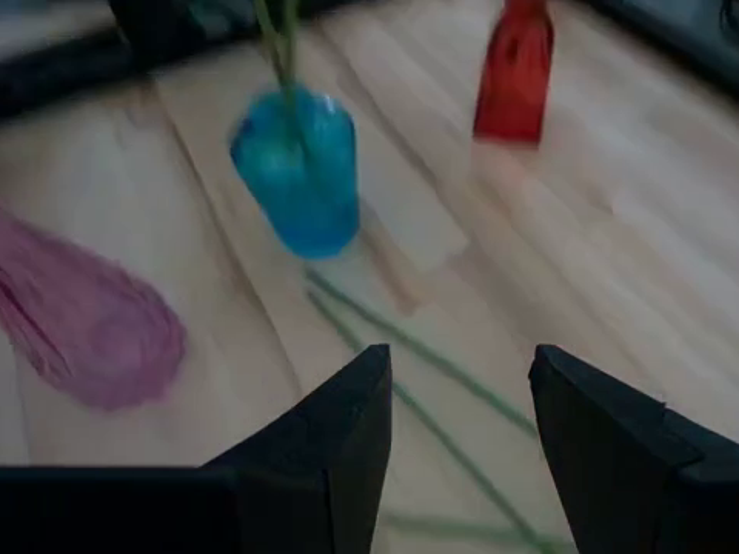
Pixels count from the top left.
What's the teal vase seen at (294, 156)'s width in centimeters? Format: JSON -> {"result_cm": 6.3}
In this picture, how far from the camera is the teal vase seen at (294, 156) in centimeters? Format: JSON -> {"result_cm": 26.2}
